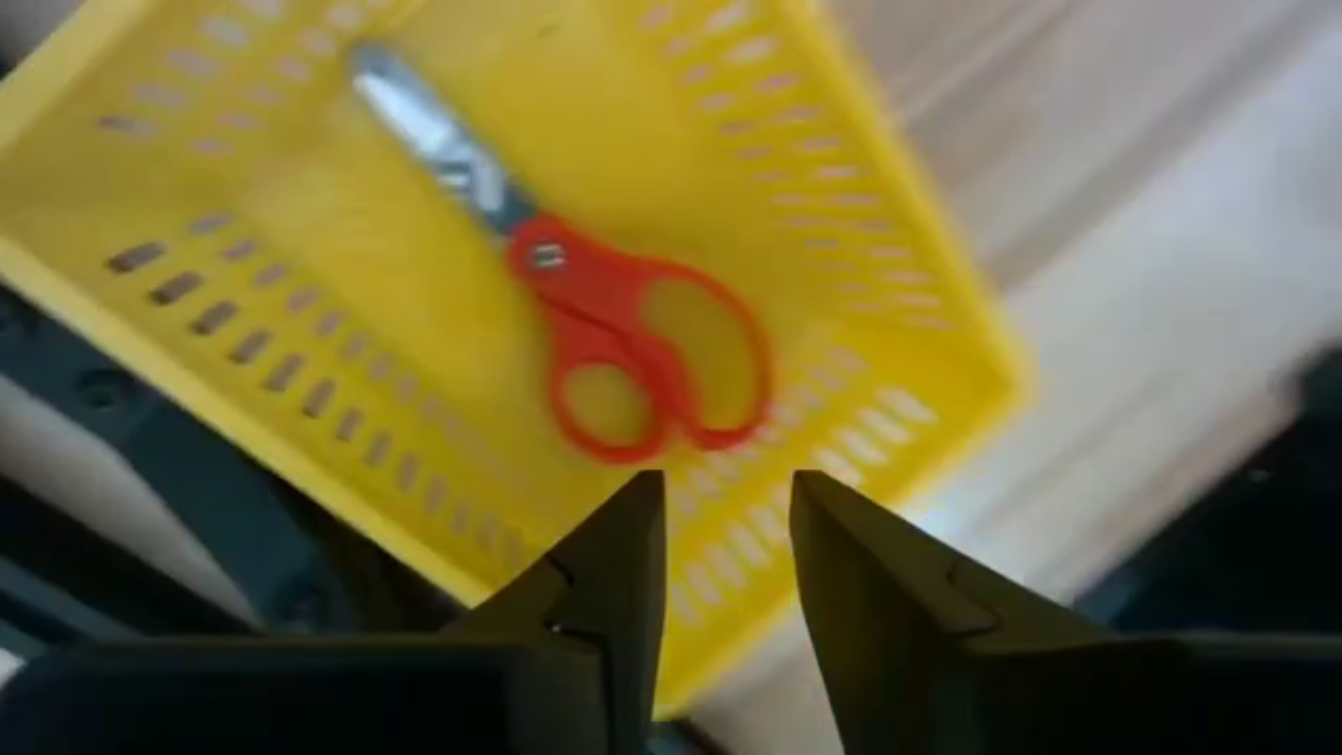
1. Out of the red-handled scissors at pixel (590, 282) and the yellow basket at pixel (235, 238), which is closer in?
It's the yellow basket.
